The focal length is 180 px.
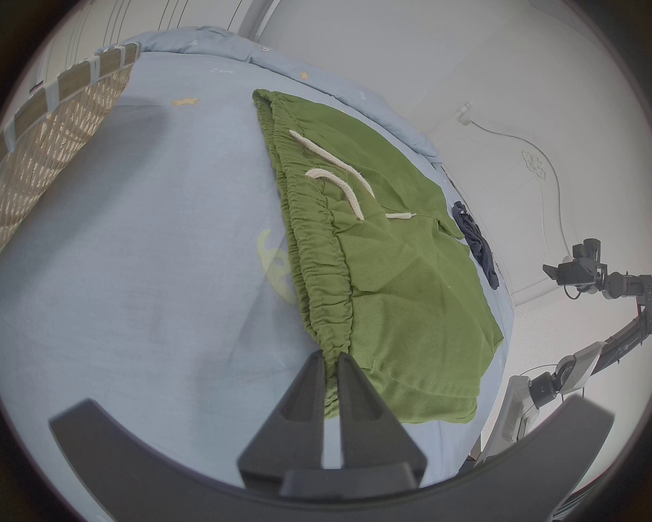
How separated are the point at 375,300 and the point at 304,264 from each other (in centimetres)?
4.7

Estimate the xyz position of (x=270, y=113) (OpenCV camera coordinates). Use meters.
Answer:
(-0.069, -0.184, 0.173)

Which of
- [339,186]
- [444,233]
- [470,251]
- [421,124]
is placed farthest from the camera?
[421,124]

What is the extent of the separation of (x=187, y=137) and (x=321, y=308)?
185 mm

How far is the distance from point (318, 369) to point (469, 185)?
1.413 m

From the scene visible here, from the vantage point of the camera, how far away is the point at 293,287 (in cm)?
11.0

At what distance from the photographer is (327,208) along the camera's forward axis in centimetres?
12.2

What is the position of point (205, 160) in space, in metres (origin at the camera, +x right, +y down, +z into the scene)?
(-0.097, -0.082, 0.113)

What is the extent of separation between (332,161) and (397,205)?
114mm

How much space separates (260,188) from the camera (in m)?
0.130

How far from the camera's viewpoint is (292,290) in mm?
109

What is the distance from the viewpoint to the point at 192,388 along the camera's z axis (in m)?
0.058

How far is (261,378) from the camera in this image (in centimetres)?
7.7

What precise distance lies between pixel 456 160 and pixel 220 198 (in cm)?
152.2

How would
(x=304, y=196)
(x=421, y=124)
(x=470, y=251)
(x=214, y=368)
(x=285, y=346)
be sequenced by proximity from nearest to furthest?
(x=214, y=368) → (x=285, y=346) → (x=304, y=196) → (x=470, y=251) → (x=421, y=124)

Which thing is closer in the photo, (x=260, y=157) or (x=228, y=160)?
(x=228, y=160)

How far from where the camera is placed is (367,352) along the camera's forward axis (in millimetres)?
97

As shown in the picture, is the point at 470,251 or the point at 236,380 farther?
the point at 470,251

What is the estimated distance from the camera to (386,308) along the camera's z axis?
10.2 cm

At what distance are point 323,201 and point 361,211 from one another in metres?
0.035

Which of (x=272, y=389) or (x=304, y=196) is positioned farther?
(x=304, y=196)

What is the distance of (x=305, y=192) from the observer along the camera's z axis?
11.5 cm

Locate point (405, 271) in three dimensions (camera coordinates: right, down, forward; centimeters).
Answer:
(5.3, 0.6, 11.0)
